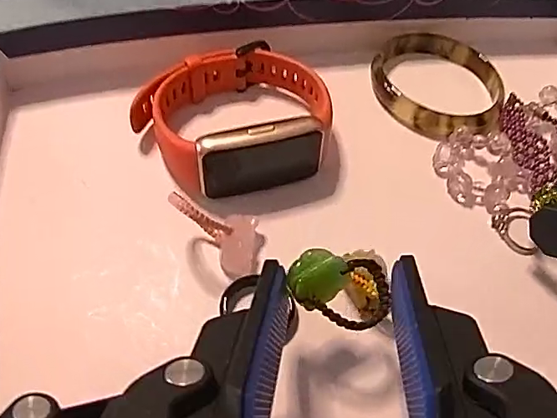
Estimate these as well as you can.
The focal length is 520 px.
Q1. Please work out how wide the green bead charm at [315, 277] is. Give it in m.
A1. approx. 0.013 metres

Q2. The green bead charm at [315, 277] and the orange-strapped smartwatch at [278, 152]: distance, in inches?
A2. approx. 2.3 inches

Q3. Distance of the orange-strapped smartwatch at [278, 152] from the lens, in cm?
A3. approx. 16.8 centimetres

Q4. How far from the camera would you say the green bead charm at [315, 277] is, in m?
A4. approx. 0.120 metres

